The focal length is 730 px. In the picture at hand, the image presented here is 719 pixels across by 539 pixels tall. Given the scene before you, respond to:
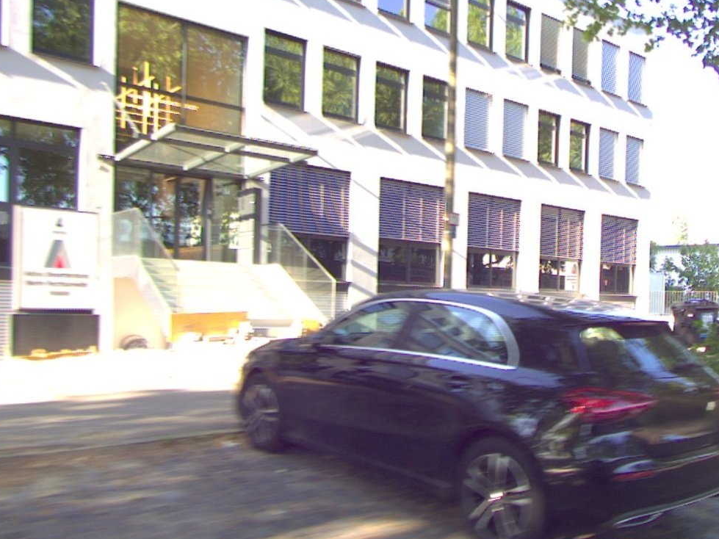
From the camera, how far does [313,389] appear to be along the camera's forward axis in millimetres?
5511

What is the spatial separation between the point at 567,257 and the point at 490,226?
4.17 metres

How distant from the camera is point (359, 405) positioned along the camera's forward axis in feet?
16.7

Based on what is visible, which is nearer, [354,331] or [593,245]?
[354,331]

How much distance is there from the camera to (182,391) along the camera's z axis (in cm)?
816

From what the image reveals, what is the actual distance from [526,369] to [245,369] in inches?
124

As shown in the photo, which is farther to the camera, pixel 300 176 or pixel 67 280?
pixel 300 176

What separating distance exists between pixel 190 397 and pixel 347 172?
45.6 feet

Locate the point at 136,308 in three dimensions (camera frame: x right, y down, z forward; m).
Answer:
(-5.29, 0.90, 17.98)

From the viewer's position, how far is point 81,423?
6.45m

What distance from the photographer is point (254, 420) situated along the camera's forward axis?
6.25m

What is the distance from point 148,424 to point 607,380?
13.6 ft

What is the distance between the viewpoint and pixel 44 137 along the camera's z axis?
18196mm

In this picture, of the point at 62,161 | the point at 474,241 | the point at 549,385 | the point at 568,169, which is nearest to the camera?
the point at 549,385

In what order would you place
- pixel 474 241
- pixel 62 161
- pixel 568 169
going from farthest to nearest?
1. pixel 568 169
2. pixel 474 241
3. pixel 62 161

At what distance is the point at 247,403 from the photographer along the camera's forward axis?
6.36m

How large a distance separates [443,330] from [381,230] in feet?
55.9

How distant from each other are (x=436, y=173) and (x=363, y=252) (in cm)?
368

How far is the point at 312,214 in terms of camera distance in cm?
2053

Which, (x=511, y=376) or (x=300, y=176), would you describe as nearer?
(x=511, y=376)

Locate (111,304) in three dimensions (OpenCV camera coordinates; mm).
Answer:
(-5765, 816, 17665)

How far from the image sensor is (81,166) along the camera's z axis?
16880mm

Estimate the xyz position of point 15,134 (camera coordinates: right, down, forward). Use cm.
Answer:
(-794, -300, 1801)
